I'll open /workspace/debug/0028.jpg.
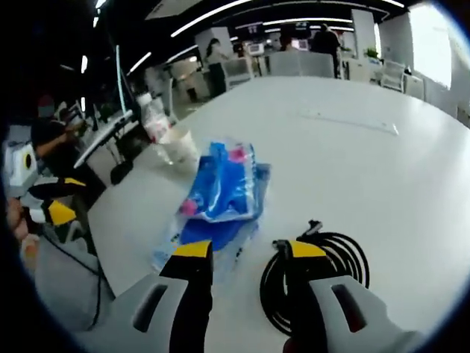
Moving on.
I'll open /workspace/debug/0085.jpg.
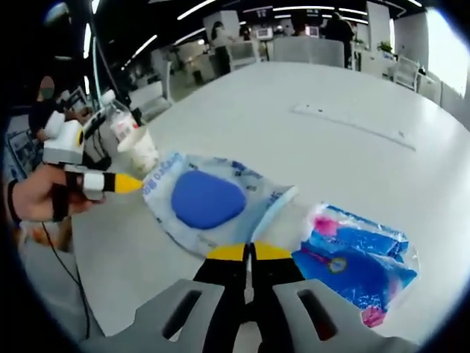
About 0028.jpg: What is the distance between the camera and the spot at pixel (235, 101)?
About 0.59 m.

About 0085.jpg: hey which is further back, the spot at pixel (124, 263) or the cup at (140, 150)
The cup at (140, 150).

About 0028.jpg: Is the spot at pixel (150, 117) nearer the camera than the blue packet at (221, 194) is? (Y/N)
N.

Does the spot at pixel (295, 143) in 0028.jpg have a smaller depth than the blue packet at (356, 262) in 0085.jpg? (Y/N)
N.

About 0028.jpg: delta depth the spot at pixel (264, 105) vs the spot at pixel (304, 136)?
About 0.18 m.

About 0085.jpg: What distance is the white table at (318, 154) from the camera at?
About 0.21 m.

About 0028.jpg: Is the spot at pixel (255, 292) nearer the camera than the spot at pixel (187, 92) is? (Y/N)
Y.

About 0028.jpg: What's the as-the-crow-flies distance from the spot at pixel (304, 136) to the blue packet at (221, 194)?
About 0.22 m.

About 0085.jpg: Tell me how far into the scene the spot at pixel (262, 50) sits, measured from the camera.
About 2.04 m.

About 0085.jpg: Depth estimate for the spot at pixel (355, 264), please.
About 0.09 m.

